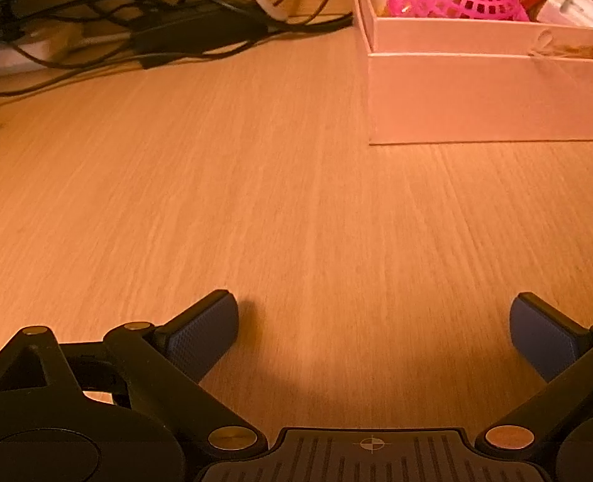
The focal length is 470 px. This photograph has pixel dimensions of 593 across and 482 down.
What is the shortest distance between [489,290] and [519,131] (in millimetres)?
108

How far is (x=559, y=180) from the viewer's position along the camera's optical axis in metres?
0.208

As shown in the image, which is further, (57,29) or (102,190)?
(57,29)

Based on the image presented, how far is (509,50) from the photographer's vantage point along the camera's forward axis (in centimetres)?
19.5

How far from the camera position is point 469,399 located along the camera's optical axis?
0.138 meters

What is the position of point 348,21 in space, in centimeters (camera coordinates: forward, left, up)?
(36.5, -4.0, 18.4)

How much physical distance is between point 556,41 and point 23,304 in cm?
27.7

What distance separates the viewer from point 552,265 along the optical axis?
17.2 cm

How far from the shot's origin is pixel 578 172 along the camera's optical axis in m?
0.211

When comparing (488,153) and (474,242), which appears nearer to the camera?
(474,242)

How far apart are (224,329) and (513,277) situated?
0.110 metres

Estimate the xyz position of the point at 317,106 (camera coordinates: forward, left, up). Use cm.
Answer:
(27.5, -1.2, 8.0)

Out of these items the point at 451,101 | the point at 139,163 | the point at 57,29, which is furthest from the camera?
the point at 57,29

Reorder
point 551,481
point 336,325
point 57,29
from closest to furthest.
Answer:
point 551,481
point 336,325
point 57,29

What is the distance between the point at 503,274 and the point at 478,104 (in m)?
0.095

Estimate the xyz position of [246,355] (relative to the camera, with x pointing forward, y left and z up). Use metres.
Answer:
(0.160, 0.018, -0.039)

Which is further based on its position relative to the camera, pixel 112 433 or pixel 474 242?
pixel 474 242

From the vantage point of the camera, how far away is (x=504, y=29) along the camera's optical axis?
0.189 meters

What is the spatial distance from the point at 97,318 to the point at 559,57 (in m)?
0.243

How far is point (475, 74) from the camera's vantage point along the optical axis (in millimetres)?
206

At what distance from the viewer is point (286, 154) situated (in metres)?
0.242

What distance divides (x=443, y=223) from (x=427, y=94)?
6.7 cm

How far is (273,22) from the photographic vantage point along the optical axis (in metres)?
0.345
